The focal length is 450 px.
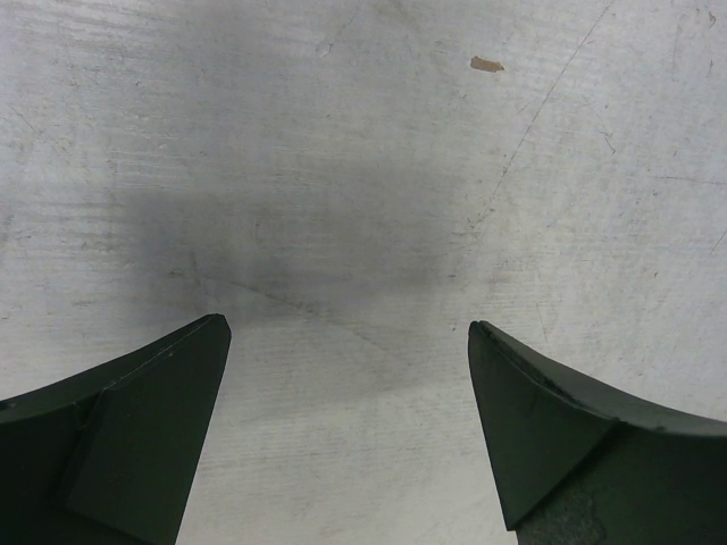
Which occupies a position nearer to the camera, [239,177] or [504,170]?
[239,177]

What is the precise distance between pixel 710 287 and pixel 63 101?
28.9cm

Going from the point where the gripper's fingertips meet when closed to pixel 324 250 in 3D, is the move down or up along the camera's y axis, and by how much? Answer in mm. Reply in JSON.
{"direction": "up", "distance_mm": 27}

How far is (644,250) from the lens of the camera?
0.204 meters

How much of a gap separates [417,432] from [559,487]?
0.142m

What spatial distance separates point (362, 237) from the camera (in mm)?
162

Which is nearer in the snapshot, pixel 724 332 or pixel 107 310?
pixel 107 310

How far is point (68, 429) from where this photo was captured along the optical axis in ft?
0.233

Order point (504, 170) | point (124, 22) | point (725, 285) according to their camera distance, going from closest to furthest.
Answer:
point (124, 22) < point (504, 170) < point (725, 285)

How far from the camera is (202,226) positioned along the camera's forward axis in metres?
0.145

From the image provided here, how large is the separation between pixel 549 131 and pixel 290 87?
0.095m

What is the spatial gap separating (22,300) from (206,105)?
85mm

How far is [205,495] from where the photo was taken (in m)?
0.198

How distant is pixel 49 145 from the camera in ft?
0.405

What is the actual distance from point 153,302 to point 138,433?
2.67 inches

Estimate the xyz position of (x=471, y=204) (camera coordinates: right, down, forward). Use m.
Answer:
(0.042, -0.027, 0.168)

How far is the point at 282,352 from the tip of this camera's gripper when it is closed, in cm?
3.8

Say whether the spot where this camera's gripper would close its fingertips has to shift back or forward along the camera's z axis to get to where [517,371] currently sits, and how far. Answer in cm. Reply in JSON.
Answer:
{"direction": "back", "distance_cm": 4.8}

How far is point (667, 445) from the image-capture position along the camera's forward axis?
0.052m

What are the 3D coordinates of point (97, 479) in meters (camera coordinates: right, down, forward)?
(-0.047, 0.036, 0.079)

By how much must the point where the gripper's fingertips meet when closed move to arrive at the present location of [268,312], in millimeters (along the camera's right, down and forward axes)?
(-29, -4, 16)

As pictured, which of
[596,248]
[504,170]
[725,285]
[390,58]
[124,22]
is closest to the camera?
[124,22]

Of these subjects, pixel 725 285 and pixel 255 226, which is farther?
pixel 725 285

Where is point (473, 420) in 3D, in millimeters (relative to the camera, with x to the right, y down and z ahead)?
(56, 72, 224)

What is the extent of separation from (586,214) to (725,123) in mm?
69

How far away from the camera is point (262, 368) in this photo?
0.176 metres

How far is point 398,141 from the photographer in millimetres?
150
